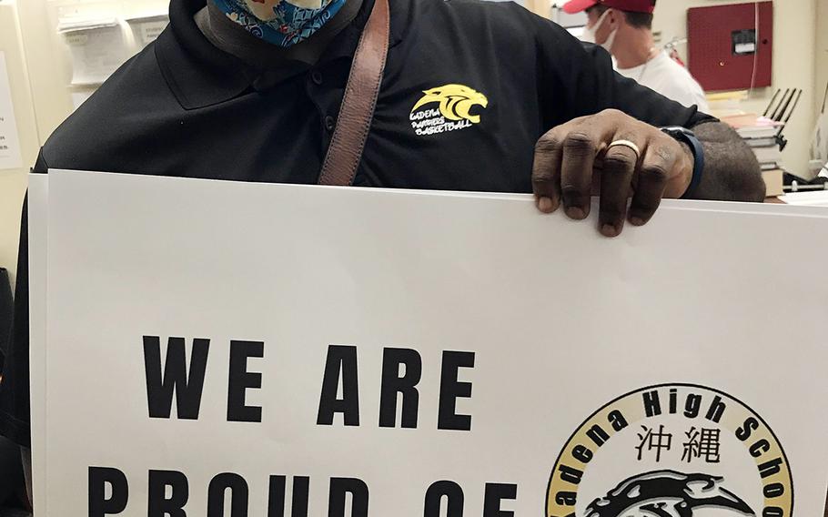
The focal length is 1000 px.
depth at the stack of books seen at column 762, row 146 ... 267 centimetres
